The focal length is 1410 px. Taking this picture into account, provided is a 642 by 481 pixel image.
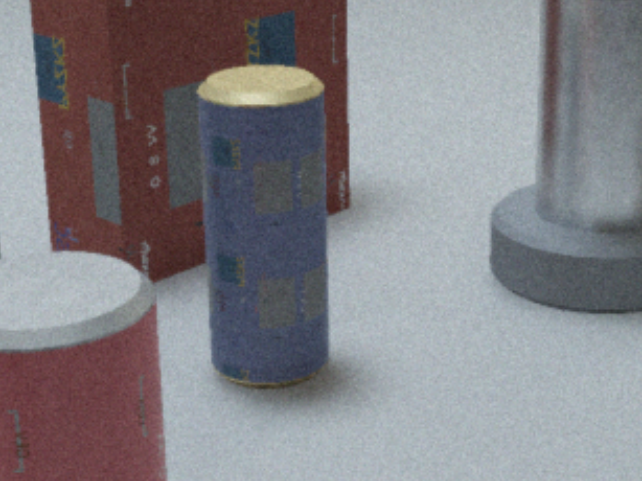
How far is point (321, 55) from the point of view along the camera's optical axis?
0.786 metres

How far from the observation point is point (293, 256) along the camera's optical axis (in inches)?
23.67

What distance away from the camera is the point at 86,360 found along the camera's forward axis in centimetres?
40.1

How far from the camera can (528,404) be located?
60.4cm

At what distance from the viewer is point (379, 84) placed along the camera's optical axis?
3.595 feet

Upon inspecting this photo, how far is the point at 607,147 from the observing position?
2.221ft

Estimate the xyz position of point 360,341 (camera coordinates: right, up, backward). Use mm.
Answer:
(19, -47, -667)

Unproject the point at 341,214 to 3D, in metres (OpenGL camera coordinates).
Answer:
(0.012, 0.015, -0.827)

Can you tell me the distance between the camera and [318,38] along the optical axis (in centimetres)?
78.2

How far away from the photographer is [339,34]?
2.602ft

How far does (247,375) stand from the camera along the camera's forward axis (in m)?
0.620
